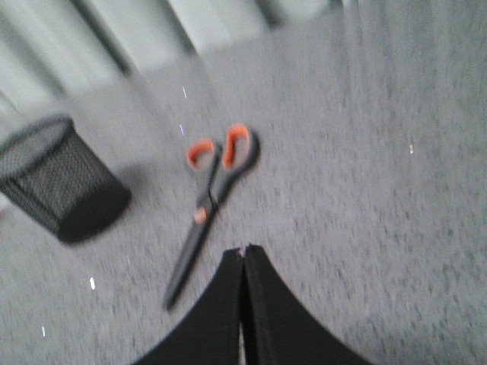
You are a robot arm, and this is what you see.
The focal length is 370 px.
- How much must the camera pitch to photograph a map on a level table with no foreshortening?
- ~52 deg
